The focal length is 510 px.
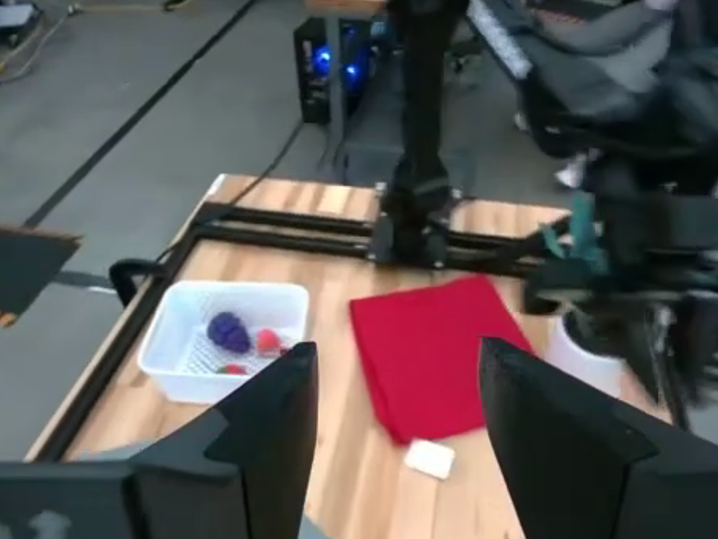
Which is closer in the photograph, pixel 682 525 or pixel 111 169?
pixel 682 525

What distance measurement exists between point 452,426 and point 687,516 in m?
0.601

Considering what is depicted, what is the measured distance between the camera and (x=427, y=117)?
2.171 feet

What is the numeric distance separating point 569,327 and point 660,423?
0.626m

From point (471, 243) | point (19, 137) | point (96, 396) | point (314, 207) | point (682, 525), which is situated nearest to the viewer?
point (682, 525)

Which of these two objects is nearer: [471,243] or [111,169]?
[471,243]

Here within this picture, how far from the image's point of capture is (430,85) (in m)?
0.631

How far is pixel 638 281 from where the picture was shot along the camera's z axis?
14.48 inches

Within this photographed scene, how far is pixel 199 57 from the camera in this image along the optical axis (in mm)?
3500

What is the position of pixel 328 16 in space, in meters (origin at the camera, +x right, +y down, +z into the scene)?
(-0.113, -0.925, 1.863)

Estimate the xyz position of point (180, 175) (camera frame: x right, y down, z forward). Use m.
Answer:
(-0.889, -0.466, 2.515)

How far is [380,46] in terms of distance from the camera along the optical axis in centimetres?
300.2

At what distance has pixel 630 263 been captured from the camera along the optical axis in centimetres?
36.7

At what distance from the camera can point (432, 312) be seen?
74.5cm

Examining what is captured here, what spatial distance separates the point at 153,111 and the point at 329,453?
288.1 centimetres

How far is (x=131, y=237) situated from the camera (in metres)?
2.194

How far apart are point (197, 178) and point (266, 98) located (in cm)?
83.7

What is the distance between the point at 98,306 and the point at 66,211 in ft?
2.244

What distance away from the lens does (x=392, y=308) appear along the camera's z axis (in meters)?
0.753

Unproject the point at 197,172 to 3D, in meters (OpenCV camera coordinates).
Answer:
(-0.804, -0.482, 2.523)

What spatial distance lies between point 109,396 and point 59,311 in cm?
148.0

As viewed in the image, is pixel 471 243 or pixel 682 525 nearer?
pixel 682 525

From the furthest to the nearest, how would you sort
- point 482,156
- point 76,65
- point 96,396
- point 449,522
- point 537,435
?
point 76,65
point 482,156
point 96,396
point 449,522
point 537,435
